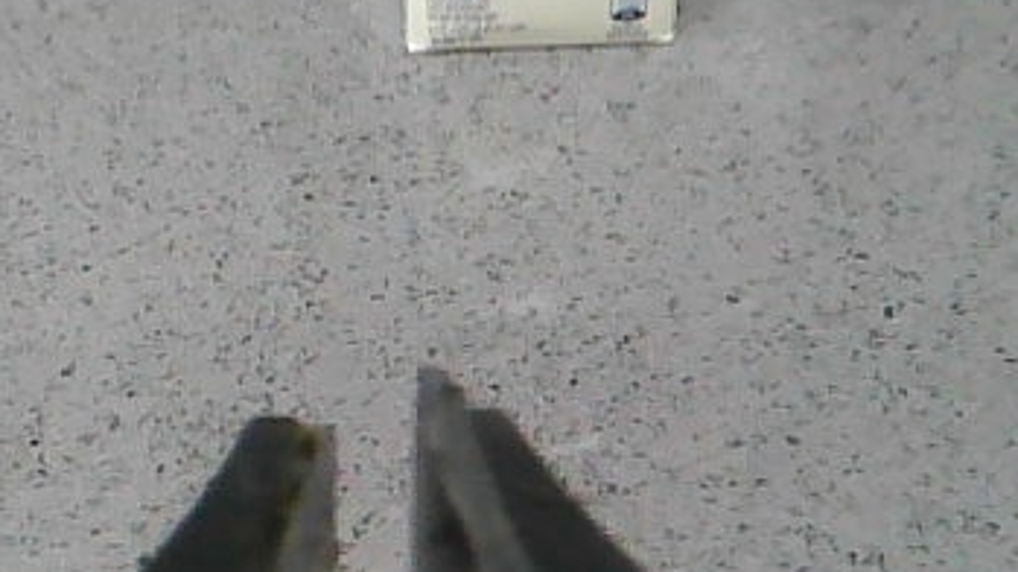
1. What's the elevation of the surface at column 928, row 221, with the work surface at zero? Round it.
It's 0 cm up.
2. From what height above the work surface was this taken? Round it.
The camera is at 23 cm.
